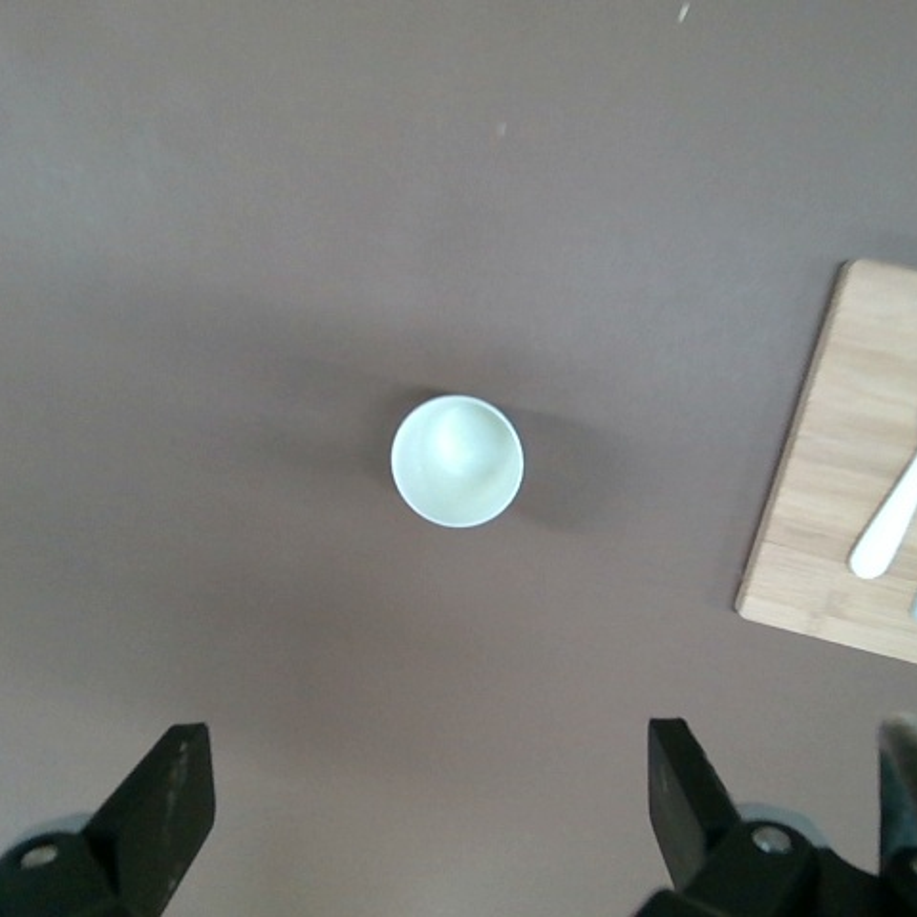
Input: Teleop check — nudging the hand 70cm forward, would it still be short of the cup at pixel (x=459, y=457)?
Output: No
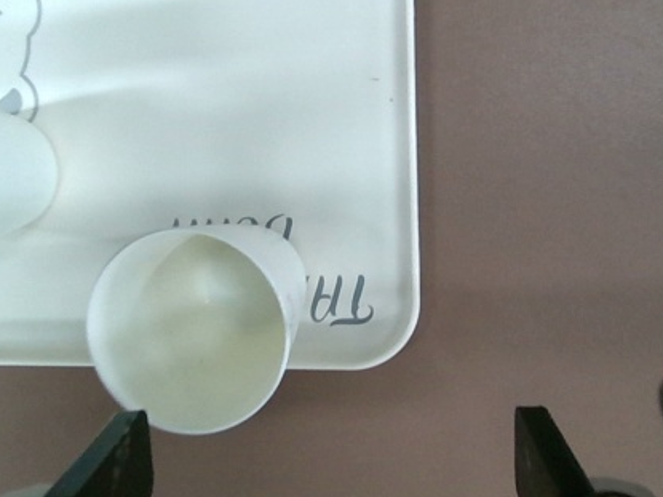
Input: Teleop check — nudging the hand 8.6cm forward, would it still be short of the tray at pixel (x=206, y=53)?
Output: Yes
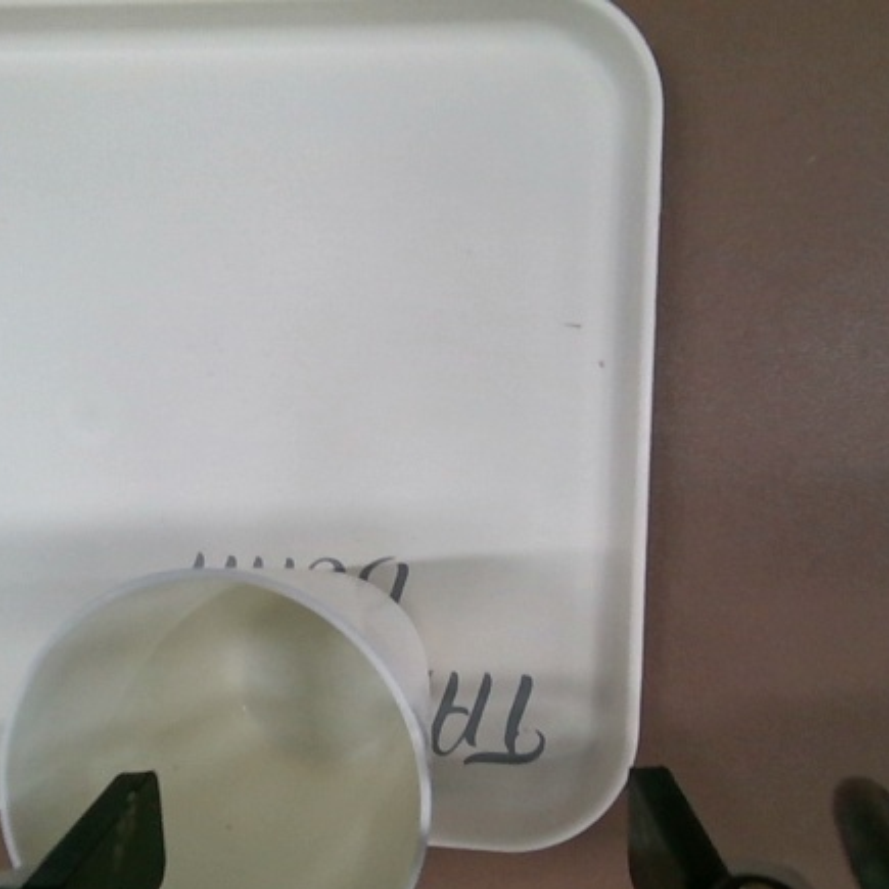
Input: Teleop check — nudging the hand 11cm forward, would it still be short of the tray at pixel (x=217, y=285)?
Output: No
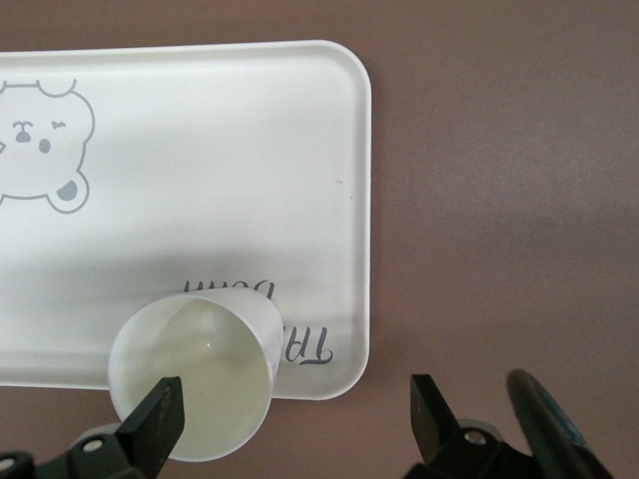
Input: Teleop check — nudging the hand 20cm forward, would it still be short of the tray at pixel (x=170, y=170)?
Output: No
